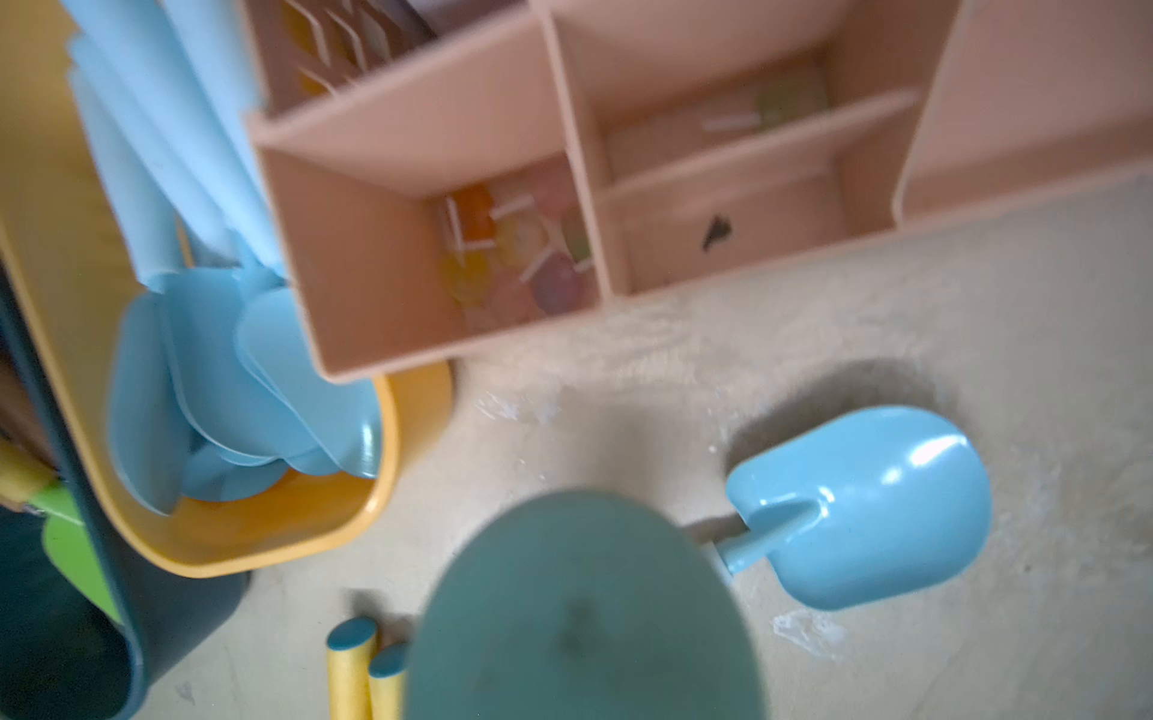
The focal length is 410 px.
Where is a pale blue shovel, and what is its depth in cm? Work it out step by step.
Pixel: (862, 503)
Endpoints: (824, 425), (868, 601)
Apparent span = sqrt((868 - 824)^2 + (601 - 425)^2) = 181 px
Actual span ≈ 7.6 cm
Depth = focal length * actual span / apparent span = 410 * 7.6 / 181 = 17.2 cm
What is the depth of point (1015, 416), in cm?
15.7
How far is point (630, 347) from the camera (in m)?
0.187
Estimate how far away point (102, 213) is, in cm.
20.6
